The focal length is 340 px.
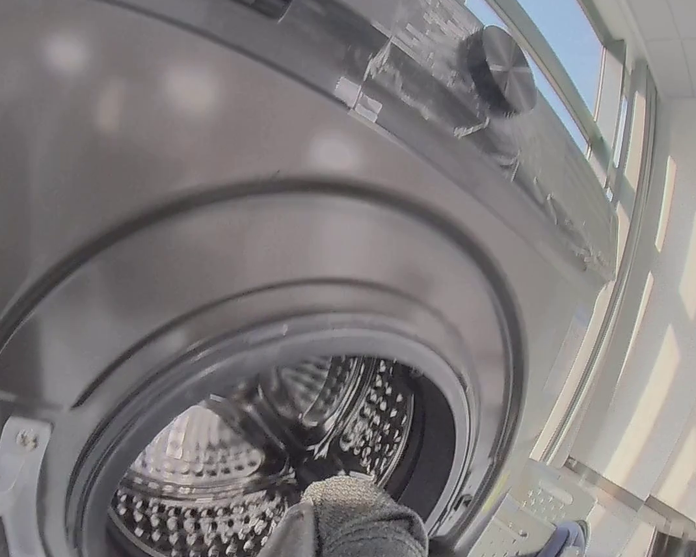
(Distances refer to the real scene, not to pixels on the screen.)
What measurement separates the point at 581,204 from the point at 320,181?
0.254 meters

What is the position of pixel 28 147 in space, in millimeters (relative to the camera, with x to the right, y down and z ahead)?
(-118, -55, 93)

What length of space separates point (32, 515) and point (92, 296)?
0.131 meters

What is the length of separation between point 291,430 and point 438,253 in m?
0.445

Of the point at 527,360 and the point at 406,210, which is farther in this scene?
the point at 527,360

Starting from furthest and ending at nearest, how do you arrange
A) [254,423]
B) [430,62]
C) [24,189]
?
[254,423]
[430,62]
[24,189]

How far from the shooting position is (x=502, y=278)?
23.9 cm

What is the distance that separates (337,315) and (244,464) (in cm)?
45.0

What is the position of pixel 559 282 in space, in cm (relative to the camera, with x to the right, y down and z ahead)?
(19.5, -0.1, 28.6)

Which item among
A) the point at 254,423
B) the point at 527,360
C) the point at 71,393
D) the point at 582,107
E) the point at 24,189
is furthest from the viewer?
the point at 582,107

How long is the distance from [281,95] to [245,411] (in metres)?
0.451

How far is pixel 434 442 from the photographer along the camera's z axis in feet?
0.967

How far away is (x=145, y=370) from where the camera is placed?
0.442ft

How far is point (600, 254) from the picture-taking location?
31.0cm

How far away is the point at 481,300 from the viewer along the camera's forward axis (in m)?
0.242

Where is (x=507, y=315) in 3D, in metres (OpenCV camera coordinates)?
(0.128, 0.027, 0.259)

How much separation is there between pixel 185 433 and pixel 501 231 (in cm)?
48.3

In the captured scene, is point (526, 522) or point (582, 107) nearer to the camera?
point (526, 522)

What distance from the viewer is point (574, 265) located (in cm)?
29.2

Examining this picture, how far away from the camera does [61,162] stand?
0.101 m

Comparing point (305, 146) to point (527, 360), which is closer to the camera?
point (305, 146)

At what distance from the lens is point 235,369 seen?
0.500 feet

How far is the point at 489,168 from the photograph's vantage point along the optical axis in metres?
0.203
